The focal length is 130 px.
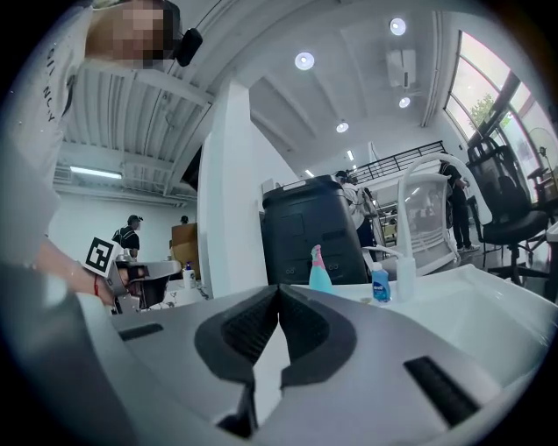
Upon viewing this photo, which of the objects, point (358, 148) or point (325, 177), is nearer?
point (325, 177)

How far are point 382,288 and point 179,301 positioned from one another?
0.905 metres

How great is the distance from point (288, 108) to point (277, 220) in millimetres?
4885

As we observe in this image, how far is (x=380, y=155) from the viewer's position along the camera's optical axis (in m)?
4.369

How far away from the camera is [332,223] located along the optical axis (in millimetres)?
662

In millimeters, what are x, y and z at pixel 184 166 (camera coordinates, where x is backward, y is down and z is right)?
(-2064, -1051, -1769)

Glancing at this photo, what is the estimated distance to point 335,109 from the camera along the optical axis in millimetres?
3705

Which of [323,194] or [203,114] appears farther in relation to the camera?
[203,114]

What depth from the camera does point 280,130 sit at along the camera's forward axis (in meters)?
4.589

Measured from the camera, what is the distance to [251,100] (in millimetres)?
3239

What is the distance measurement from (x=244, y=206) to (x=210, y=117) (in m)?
1.504

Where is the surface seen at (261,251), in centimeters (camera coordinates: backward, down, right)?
(-74.1, 16.0, -9.7)

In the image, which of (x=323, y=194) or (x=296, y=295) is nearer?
(x=296, y=295)

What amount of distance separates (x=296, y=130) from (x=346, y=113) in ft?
6.963

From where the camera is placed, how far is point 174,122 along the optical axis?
1.355 metres

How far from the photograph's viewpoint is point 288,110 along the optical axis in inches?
148.74

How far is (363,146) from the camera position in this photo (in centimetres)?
471.4

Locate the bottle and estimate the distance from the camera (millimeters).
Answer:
(320, 273), 401 millimeters
